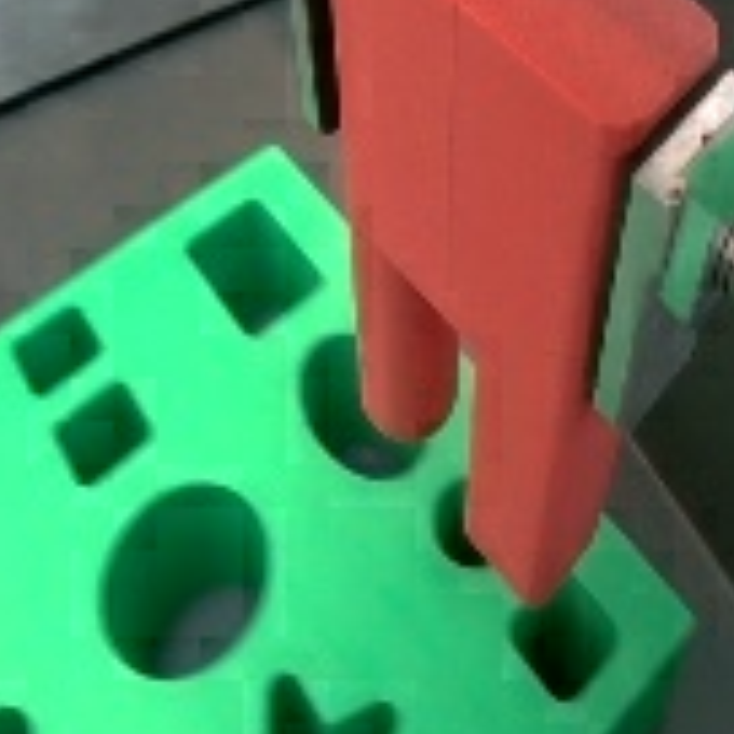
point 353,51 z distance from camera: 13.9 centimetres
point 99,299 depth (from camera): 33.3 centimetres
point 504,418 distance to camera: 15.0 centimetres
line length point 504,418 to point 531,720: 10.9 centimetres
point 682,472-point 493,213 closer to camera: point 493,213
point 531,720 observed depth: 23.3 centimetres
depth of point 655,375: 12.5 centimetres
